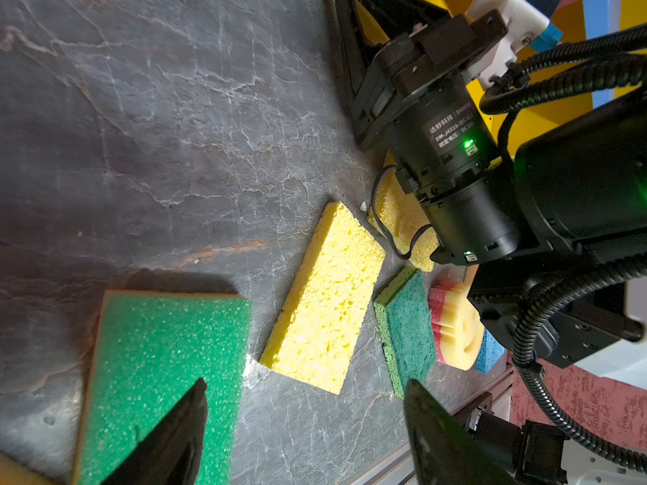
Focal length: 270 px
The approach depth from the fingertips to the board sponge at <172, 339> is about 33 millimetres.
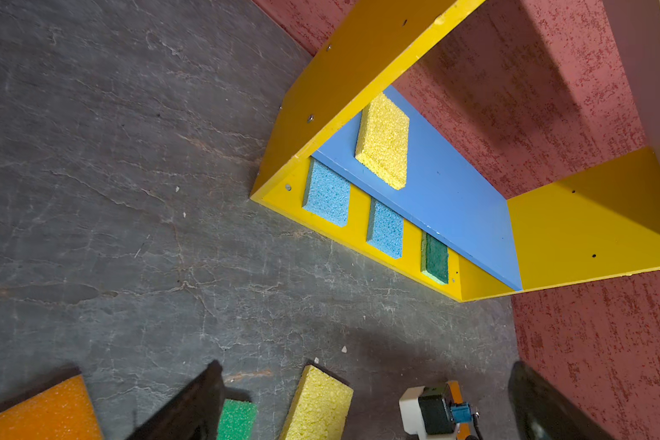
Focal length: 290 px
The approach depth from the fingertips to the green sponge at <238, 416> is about 111 millimetres.
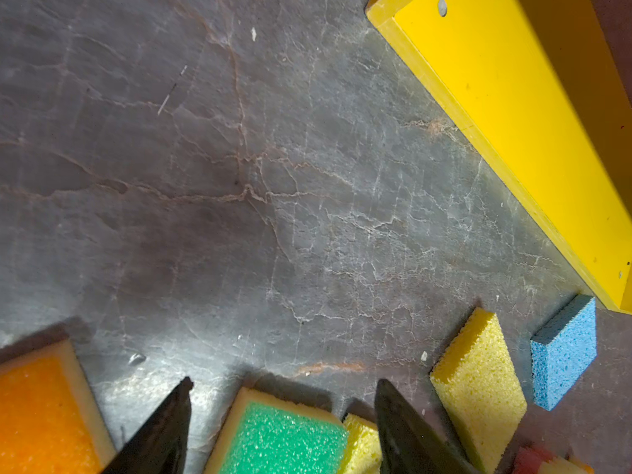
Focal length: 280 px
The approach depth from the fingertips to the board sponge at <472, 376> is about 90 millimetres.
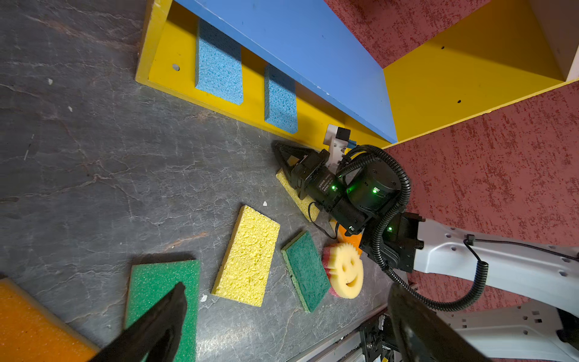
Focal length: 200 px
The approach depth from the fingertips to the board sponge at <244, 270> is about 145 millimetres.
